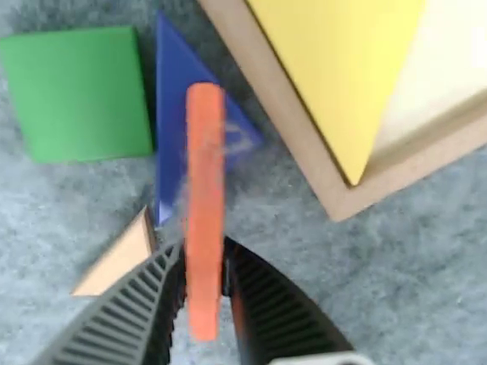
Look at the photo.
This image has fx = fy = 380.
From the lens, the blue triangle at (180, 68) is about 10.6 centimetres away.
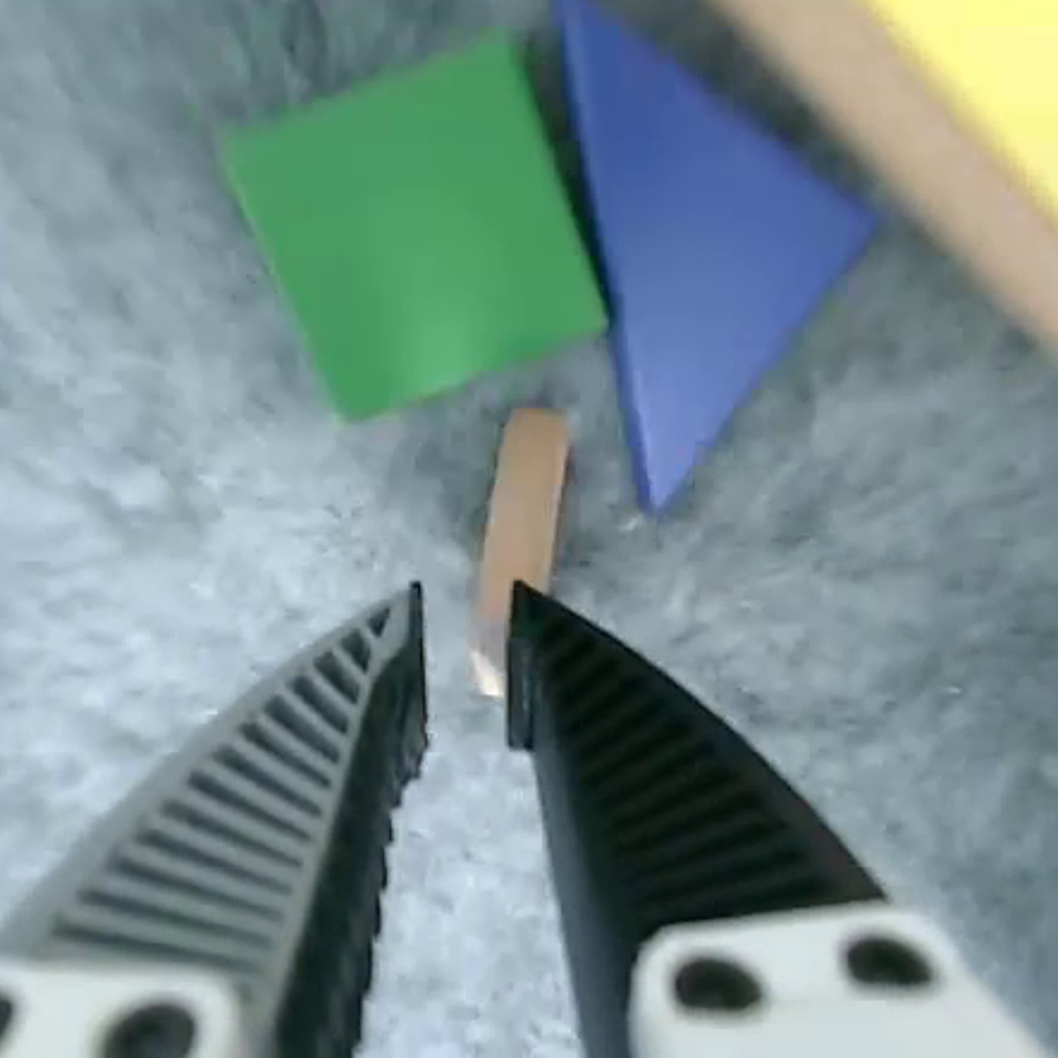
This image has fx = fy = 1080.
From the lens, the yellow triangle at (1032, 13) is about 12.0 centimetres away.
